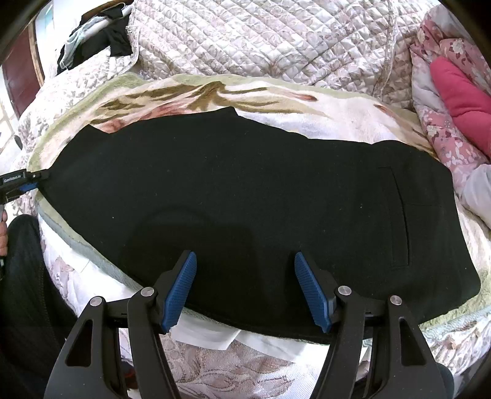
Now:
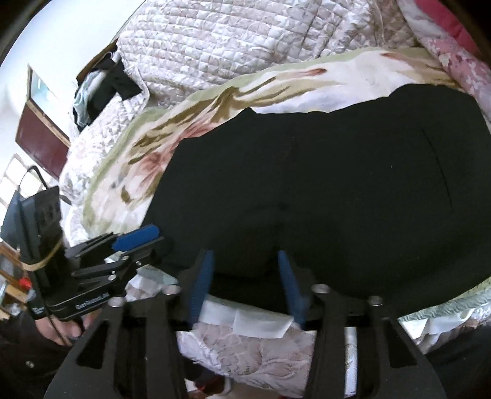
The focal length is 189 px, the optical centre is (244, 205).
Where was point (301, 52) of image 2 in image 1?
[298, 75]
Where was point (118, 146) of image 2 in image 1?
[86, 101]
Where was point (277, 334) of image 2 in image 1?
[221, 345]
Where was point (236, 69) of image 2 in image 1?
[229, 67]
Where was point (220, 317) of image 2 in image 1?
hidden
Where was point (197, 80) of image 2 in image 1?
[188, 63]
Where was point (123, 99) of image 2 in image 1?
[111, 55]
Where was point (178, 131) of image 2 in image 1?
[150, 106]
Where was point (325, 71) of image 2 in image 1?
[316, 100]
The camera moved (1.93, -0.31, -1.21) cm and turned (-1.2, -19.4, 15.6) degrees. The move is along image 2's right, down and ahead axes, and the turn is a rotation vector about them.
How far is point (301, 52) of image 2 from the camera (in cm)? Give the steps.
Same point in image 1: (298, 75)
Lens distortion: too large to triangulate
Depth ≈ 32.8 cm
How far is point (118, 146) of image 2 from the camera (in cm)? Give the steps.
Same point in image 1: (86, 101)
Lens distortion: too large to triangulate
Depth ≈ 45.4 cm
